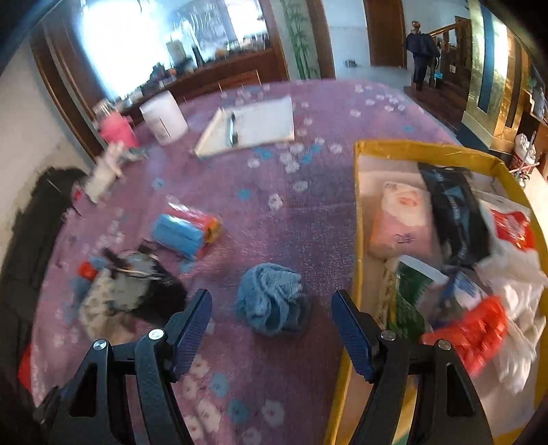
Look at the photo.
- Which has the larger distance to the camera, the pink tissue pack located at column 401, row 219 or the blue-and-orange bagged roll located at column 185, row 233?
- The blue-and-orange bagged roll.
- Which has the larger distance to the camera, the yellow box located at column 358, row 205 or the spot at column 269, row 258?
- The spot at column 269, row 258.
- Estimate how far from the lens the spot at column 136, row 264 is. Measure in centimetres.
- Roughly 15.3 centimetres.
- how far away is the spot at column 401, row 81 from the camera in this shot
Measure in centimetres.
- Roughly 227.6 centimetres.
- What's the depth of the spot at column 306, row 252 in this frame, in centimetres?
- Roughly 18.8 centimetres.
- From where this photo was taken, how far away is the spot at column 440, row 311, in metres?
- Roughly 0.093 metres.
